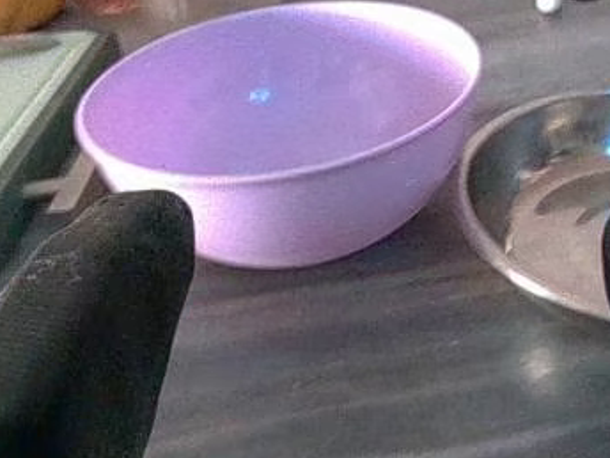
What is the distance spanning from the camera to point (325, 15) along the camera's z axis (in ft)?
0.995

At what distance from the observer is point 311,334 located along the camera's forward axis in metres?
0.235

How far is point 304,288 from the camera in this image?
25.2cm

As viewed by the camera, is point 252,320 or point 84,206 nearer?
point 252,320

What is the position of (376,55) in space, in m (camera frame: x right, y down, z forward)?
(0.030, -0.071, 0.290)

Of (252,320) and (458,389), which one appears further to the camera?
(252,320)

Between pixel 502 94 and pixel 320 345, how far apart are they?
17.9cm

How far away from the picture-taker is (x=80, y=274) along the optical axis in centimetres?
7.4

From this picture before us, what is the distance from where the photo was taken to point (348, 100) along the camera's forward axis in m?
0.295

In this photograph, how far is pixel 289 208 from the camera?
0.681 ft

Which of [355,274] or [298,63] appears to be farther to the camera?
[298,63]

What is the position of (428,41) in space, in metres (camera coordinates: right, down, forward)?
(0.047, -0.072, 0.271)

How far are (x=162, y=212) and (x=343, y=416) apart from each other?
0.129 m

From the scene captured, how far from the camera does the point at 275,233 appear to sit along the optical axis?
0.217 metres

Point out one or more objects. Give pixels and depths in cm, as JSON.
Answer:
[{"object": "purple bowl", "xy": [277, 121], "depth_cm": 30.1}]

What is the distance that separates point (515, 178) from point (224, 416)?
0.433 ft

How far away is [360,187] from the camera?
207 mm

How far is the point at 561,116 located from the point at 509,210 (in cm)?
4.9
